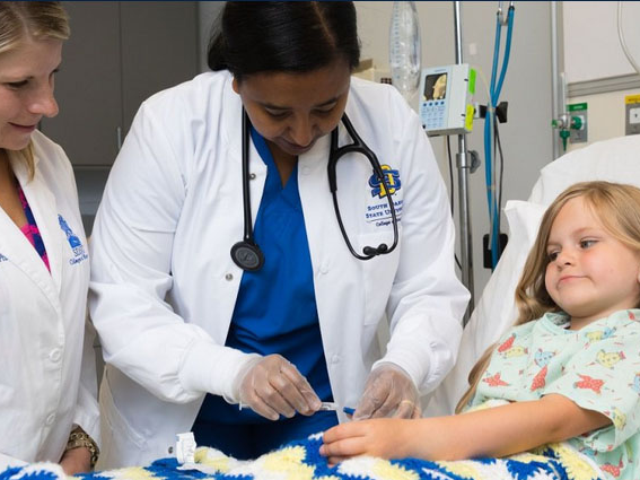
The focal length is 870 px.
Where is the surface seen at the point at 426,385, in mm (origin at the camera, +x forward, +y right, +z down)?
(1351, 166, 227)

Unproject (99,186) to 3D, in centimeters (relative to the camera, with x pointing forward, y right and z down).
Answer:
(419, -103, -25)

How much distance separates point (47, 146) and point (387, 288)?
1.91ft

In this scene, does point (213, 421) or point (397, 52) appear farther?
point (397, 52)

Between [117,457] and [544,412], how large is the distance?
28.3 inches

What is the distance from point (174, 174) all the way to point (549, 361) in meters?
0.62

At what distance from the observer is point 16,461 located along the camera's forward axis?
1.14 metres

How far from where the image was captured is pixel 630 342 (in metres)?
1.18

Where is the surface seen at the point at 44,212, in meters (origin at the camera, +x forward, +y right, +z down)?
(1.29, -0.39, -0.04)

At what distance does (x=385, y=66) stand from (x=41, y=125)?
1.49 meters

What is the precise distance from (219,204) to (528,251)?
55 centimetres

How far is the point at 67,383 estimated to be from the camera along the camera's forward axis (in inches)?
49.9

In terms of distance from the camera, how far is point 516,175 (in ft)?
8.03

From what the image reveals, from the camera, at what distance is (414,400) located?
1.28 meters

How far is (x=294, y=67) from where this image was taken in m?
1.15

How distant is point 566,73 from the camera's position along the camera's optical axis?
3136mm

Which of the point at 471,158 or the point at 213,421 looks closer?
the point at 213,421

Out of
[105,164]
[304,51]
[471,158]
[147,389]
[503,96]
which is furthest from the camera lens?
[105,164]

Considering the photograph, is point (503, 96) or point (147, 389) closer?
point (147, 389)

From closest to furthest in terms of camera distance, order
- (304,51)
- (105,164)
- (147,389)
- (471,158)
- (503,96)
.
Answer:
(304,51) → (147,389) → (471,158) → (503,96) → (105,164)

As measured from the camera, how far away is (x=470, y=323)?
160 cm

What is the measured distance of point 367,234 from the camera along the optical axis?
140 cm

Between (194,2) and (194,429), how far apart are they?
10.2 feet
